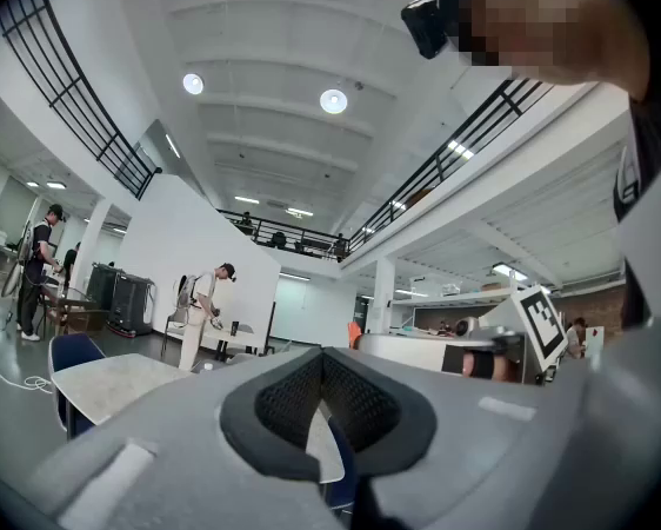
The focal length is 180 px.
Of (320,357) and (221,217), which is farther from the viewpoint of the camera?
(221,217)

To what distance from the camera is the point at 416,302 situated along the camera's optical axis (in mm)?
2201

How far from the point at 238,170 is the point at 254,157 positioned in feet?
3.292

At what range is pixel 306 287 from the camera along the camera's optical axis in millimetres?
5599

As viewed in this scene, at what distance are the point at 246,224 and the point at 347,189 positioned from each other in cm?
352.5

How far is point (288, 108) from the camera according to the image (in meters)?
3.452

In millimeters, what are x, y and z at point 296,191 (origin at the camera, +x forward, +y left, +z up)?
(6143, 1218, 2700)

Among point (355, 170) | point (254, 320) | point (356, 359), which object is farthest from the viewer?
point (355, 170)

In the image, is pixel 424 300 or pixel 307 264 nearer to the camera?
pixel 424 300

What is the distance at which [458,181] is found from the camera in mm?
1512

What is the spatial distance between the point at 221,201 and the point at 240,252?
5.070 m

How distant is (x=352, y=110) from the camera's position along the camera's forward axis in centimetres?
343.5

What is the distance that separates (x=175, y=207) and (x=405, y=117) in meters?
5.450

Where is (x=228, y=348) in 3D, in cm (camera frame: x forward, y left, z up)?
(224.2, 148.1, -122.2)

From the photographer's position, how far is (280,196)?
253.85 inches

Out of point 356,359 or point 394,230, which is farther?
point 394,230

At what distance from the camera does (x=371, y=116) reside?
3.524 m

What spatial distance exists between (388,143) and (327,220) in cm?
379.6

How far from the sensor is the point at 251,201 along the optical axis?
659.7 cm

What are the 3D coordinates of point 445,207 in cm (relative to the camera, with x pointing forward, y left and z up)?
(178.4, -131.2, 64.9)

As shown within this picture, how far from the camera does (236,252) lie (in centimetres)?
320.8

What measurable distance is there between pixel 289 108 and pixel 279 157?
1.586 m

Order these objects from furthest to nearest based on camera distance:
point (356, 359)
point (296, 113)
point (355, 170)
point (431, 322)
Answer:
1. point (355, 170)
2. point (296, 113)
3. point (431, 322)
4. point (356, 359)
